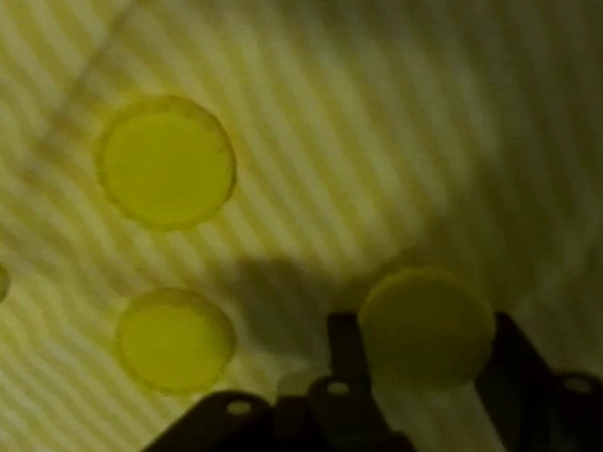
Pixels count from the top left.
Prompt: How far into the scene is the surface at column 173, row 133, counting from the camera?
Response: approximately 6.1 inches

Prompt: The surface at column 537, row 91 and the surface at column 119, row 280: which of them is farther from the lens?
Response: the surface at column 119, row 280

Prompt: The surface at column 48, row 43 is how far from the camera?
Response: approximately 5.8 inches

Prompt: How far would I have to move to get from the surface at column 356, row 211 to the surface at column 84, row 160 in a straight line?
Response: approximately 2.6 inches

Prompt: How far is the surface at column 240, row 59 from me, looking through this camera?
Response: approximately 5.8 inches

